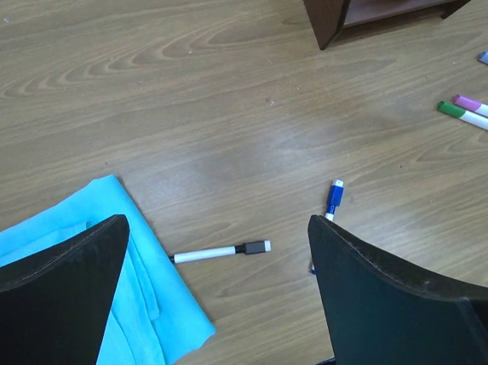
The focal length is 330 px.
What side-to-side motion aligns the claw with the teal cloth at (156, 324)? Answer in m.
Left by 0.070 m
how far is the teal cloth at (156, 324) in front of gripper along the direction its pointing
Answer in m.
0.023 m
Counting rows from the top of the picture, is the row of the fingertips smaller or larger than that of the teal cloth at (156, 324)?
Smaller
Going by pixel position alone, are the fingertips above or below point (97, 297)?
Above
